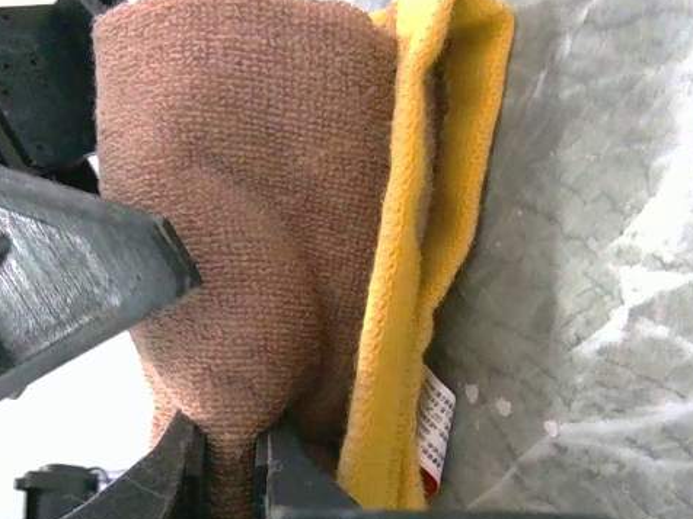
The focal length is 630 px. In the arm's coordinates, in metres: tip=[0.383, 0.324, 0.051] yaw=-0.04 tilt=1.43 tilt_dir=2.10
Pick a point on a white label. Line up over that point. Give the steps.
White label: at (436, 410)
Going straight down, the gripper lands at: (244, 417)
Gap right in the picture ≈ 0.017 m
Gap up in the picture ≈ 0.001 m
Picture right, in the arm's axes = (cos(yaw), sin(yaw)) = (cos(-0.04), sin(-0.04)) = (0.999, -0.040)
Picture up, in the arm's axes = (-sin(yaw), cos(yaw)) = (0.040, 0.999)
Move = gap right · picture right + gap up · picture up = 0.017 · (0.999, -0.040) + 0.001 · (0.040, 0.999) = (0.017, 0.000) m
Target = tip + move = (0.383, 0.324) + (0.017, 0.000) = (0.400, 0.324) m
Length of the move = √(0.017² + 0.000²) = 0.017 m
Lined up to begin with (within 0.02 m)? 0.017 < 0.02, so yes
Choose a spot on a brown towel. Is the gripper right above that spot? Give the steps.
Brown towel: at (246, 76)
Going straight down, the gripper lands at: (244, 417)
Gap right in the picture ≈ 0.042 m
Gap up in the picture ≈ 0.061 m
Picture right, in the arm's axes = (cos(yaw), sin(yaw)) = (cos(-0.04), sin(-0.04)) = (0.999, -0.040)
Picture up, in the arm's axes = (-sin(yaw), cos(yaw)) = (0.040, 0.999)
Move = gap right · picture right + gap up · picture up = 0.042 · (0.999, -0.040) + 0.061 · (0.040, 0.999) = (0.044, 0.059) m
Target = tip + move = (0.383, 0.324) + (0.044, 0.059) = (0.427, 0.383) m
Length of the move = √(0.044² + 0.059²) = 0.074 m
Lined up (within 0.02 m)? 0.074 ≥ 0.02, so no
